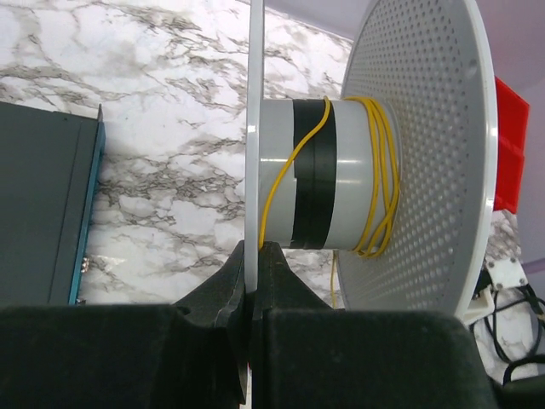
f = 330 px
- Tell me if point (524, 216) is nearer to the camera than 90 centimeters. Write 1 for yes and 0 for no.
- 1
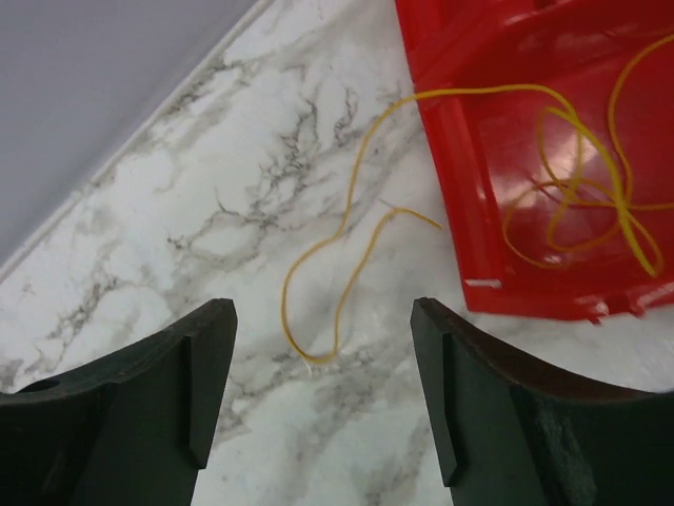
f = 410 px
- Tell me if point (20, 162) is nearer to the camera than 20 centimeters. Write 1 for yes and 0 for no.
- 0
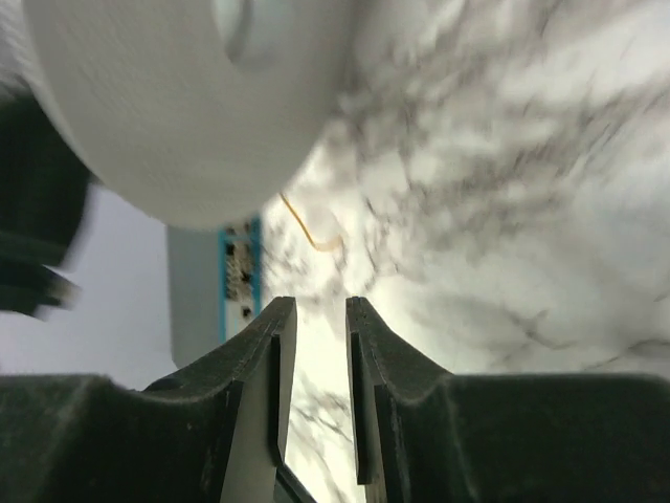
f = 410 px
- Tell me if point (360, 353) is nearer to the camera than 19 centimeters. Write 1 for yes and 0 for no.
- 1
